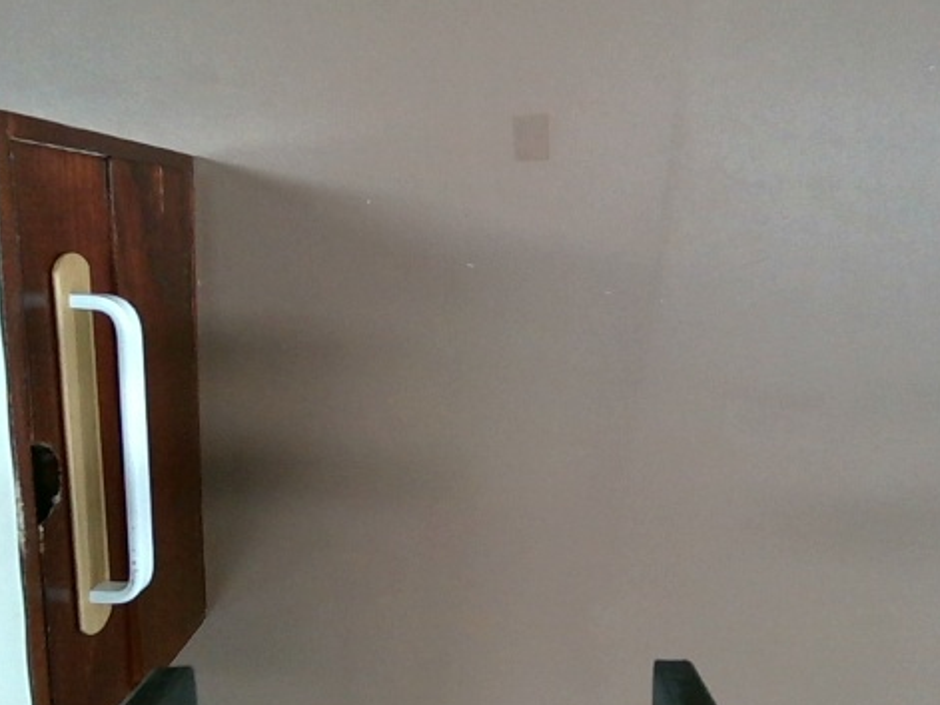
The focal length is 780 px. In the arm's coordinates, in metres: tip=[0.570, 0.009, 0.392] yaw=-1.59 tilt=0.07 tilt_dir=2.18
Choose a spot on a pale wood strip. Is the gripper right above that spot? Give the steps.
Pale wood strip: pixel (78, 442)
Where the gripper would land: (487, 350)
Error right in the picture ≈ -0.207 m
Error up in the picture ≈ -0.022 m
Picture right, in the arm's axes = (cos(yaw), sin(yaw)) = (cos(-1.59), sin(-1.59)) = (-0.019, -1.000)
Picture up, in the arm's axes = (-sin(yaw), cos(yaw)) = (1.000, -0.019)
Move = error right · picture right + error up · picture up = -0.207 · (-0.019, -1.000) + (-0.022) · (1.000, -0.019) = (-0.018, 0.207) m
New position = tip + move = (0.570, 0.009) + (-0.018, 0.207) = (0.552, 0.216) m
Length of the move = √((-0.018)² + 0.207²) = 0.208 m
Lined up (within 0.02 m)? 0.208 ≥ 0.02, so no
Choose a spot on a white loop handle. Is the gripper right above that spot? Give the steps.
White loop handle: pixel (134, 450)
Where the gripper would land: (487, 350)
Error right in the picture ≈ -0.183 m
Error up in the picture ≈ -0.030 m
Picture right, in the arm's axes = (cos(yaw), sin(yaw)) = (cos(-1.59), sin(-1.59)) = (-0.019, -1.000)
Picture up, in the arm's axes = (-sin(yaw), cos(yaw)) = (1.000, -0.019)
Move = error right · picture right + error up · picture up = -0.183 · (-0.019, -1.000) + (-0.030) · (1.000, -0.019) = (-0.027, 0.184) m
New position = tip + move = (0.570, 0.009) + (-0.027, 0.184) = (0.543, 0.193) m
Length of the move = √((-0.027)² + 0.184²) = 0.186 m
Lined up (within 0.02 m)? 0.186 ≥ 0.02, so no
